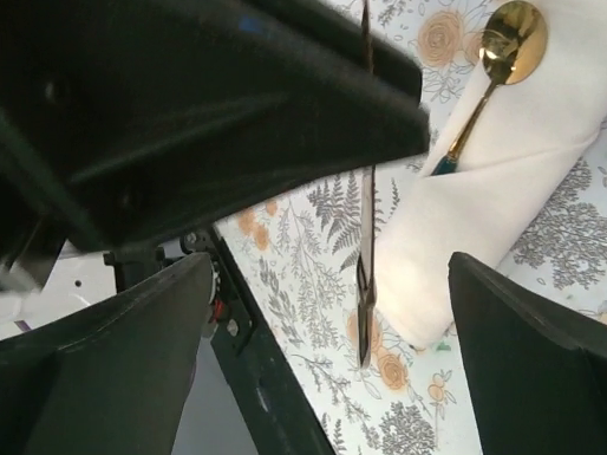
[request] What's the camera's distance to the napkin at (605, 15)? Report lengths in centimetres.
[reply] 22.2cm
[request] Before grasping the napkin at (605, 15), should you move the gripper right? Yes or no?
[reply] yes
